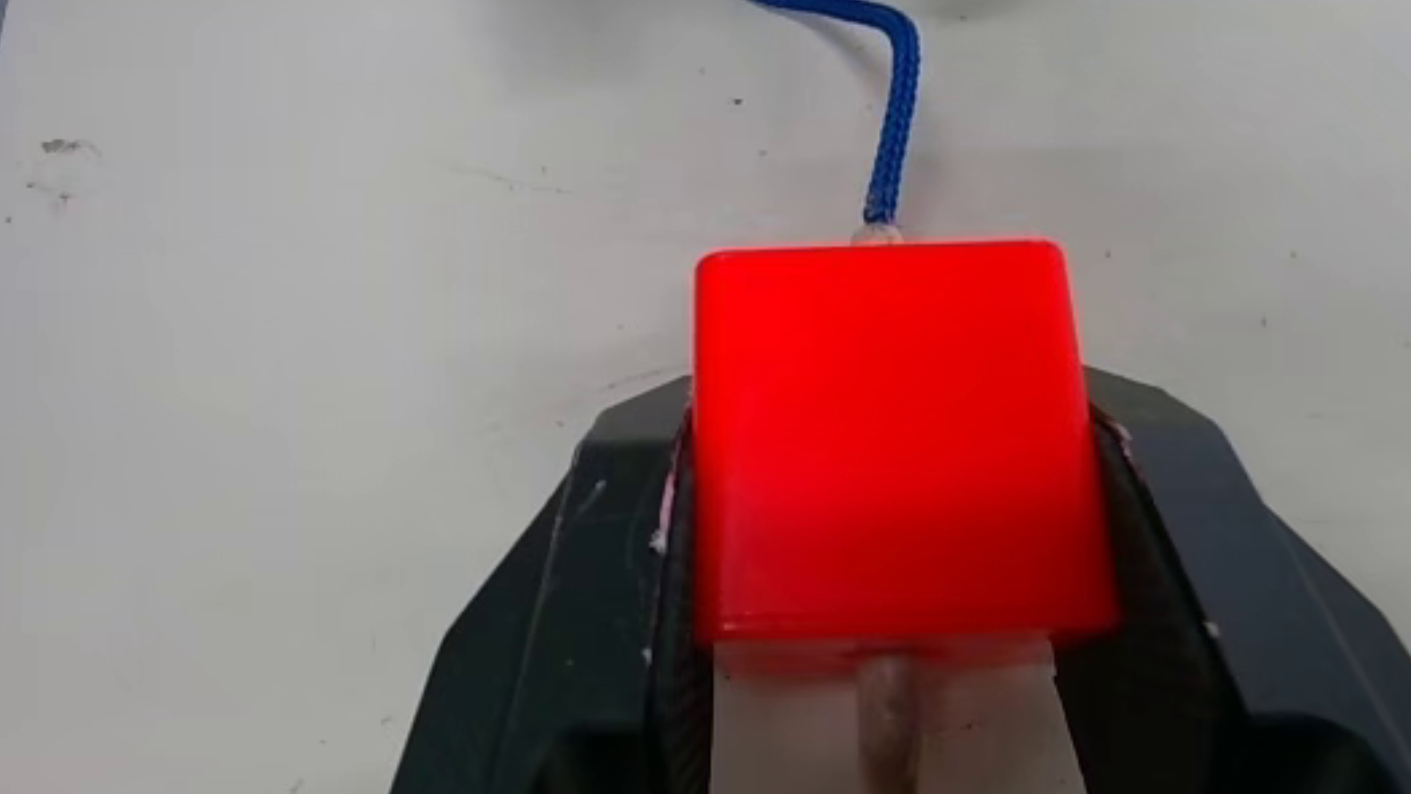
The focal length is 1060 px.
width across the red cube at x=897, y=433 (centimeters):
3
